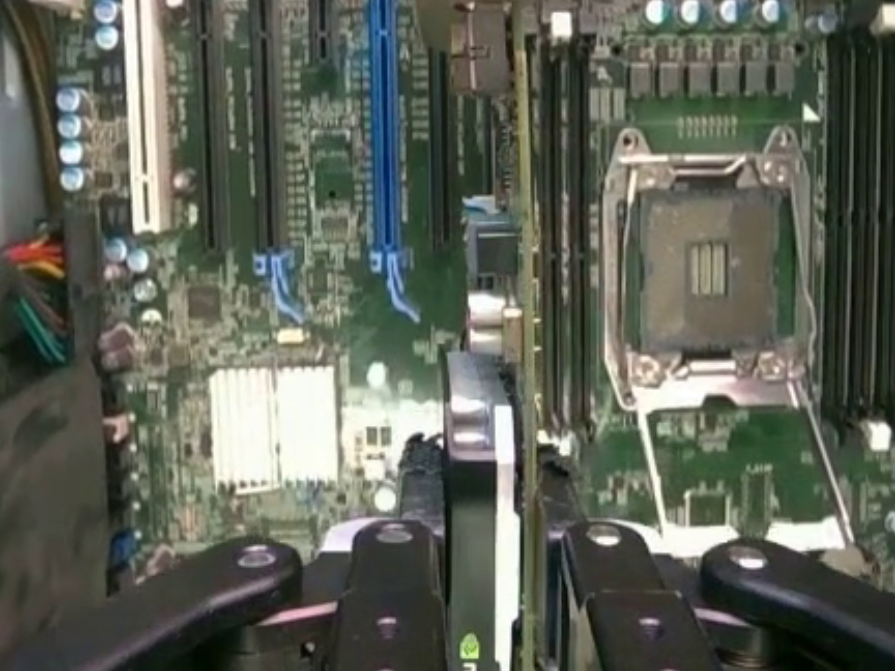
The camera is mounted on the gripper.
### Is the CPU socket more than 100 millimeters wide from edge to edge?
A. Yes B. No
B. No

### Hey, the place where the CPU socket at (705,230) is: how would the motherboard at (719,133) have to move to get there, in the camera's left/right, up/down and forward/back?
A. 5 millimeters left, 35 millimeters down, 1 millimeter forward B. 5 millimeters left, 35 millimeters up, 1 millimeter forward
A. 5 millimeters left, 35 millimeters down, 1 millimeter forward

